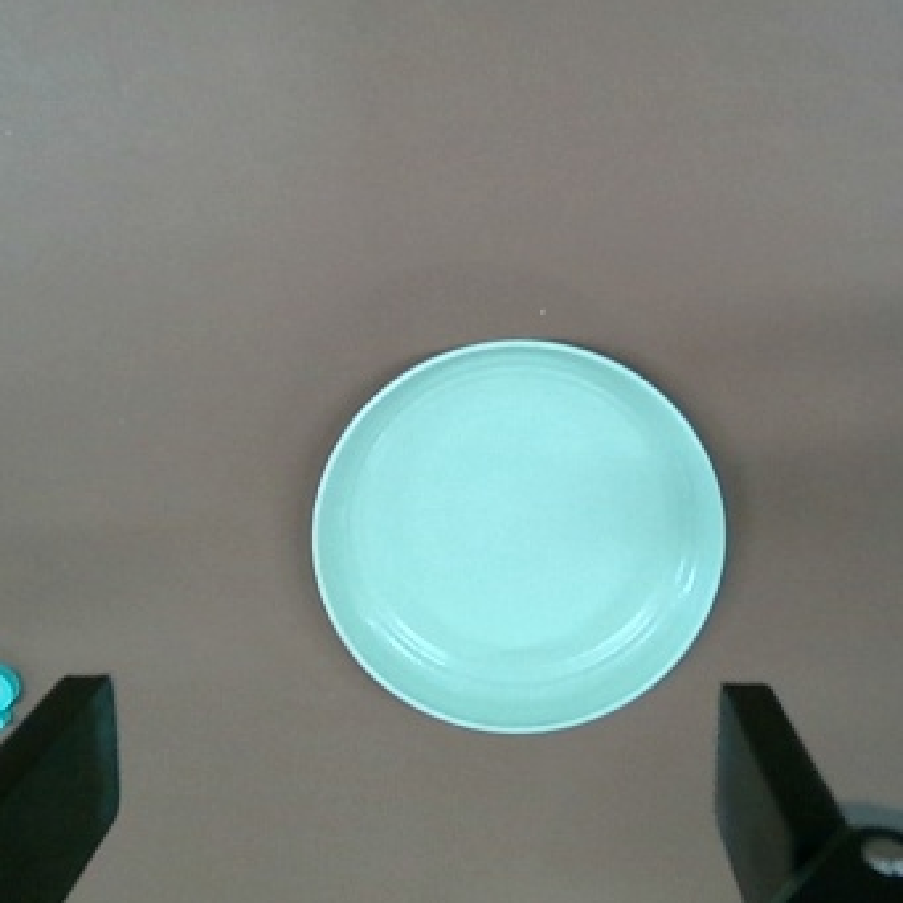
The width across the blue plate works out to 20 centimetres.
